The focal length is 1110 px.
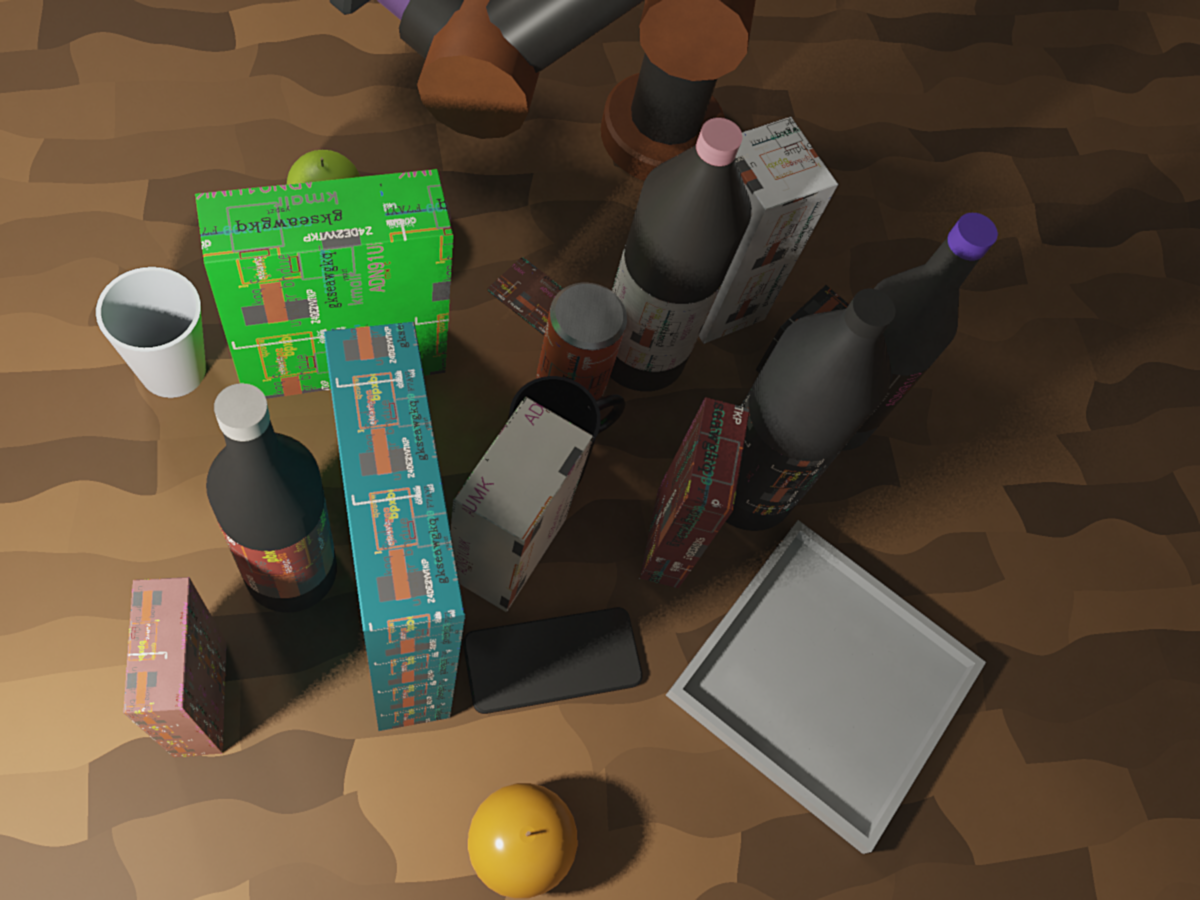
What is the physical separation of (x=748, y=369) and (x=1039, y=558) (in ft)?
1.066

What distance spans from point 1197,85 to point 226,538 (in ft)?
4.080

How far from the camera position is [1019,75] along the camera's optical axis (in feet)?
4.297

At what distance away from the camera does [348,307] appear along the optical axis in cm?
89.1

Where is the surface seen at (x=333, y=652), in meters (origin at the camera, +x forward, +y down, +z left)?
(0.908, 0.165, 0.218)

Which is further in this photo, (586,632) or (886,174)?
(886,174)

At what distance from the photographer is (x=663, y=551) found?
907 mm

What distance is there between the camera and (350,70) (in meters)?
1.162

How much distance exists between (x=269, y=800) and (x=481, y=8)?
0.671m

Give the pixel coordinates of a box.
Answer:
[175,668]

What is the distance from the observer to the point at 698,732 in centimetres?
92.5

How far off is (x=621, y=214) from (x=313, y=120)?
326 millimetres

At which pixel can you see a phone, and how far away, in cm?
[551,660], 92.4 cm

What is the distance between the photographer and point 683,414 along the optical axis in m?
1.050

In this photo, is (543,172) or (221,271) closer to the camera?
(221,271)

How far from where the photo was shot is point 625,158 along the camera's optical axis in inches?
44.92

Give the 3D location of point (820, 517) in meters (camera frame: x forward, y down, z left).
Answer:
(1.026, 0.062, -0.204)

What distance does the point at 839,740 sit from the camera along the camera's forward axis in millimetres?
938

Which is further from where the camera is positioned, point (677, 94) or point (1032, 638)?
point (677, 94)
